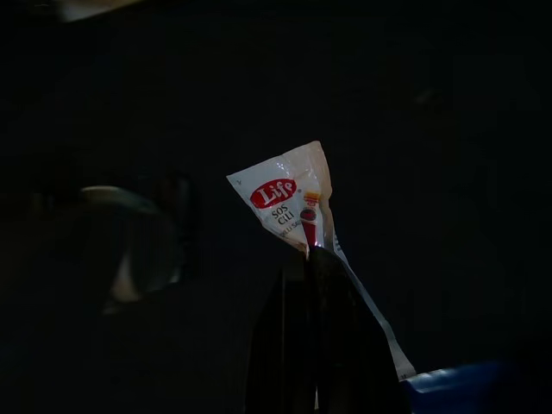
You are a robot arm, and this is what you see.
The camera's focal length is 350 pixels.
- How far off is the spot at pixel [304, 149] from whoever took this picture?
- Roughly 5.0 in from the viewpoint.
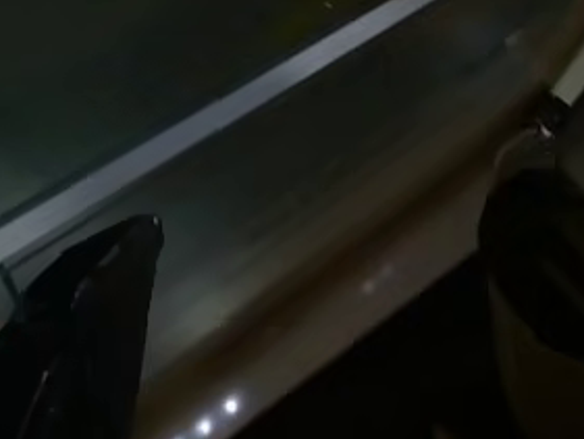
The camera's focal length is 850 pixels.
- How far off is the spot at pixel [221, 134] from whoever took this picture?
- Roughly 12.4 in from the viewpoint.
